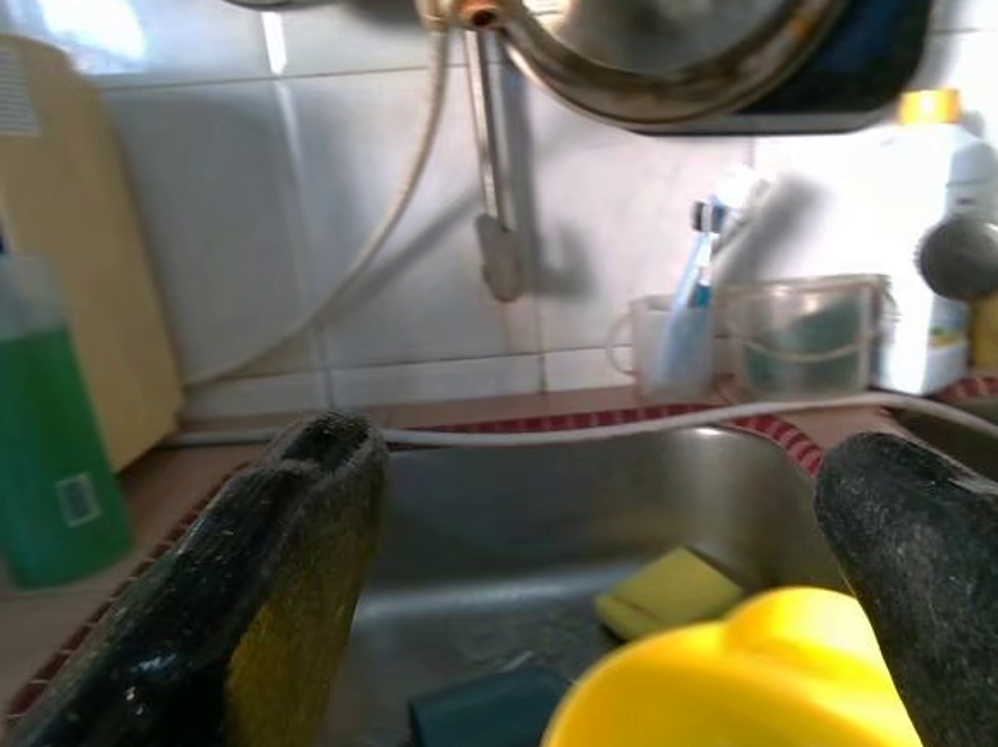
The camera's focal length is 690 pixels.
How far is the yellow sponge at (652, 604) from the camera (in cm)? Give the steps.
True size ≈ 10.0 cm
Opposite edges: (608, 627), (719, 572)
Apparent size = √((719 − 608)² + (627 − 572)²) = 124 px
Distance from the camera = focal length × true size / apparent size = 690 × 10.0 / 124 = 55.6 cm
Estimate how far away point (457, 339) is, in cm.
61.6
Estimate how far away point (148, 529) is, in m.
0.424
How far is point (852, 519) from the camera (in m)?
0.089
